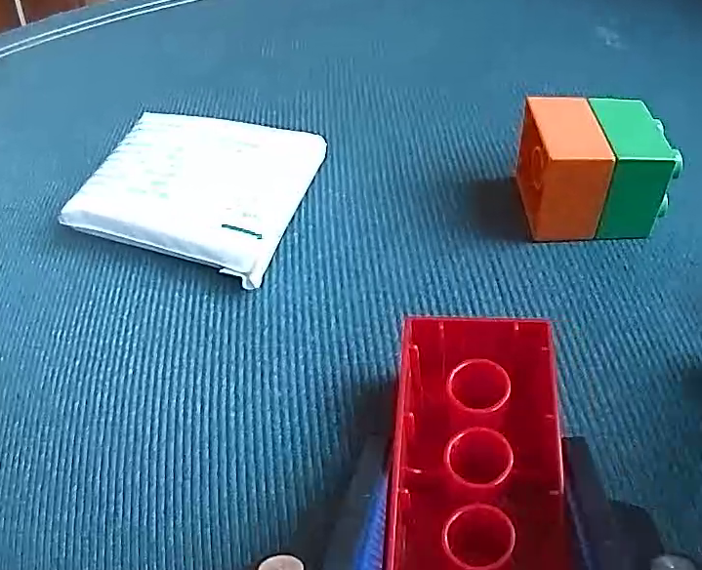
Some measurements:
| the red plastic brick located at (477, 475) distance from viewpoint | 11 cm. |
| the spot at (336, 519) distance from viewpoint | 9 cm. |
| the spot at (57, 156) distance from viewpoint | 23 cm. |
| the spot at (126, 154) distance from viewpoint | 19 cm. |
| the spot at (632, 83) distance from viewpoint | 23 cm. |
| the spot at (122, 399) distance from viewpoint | 15 cm. |
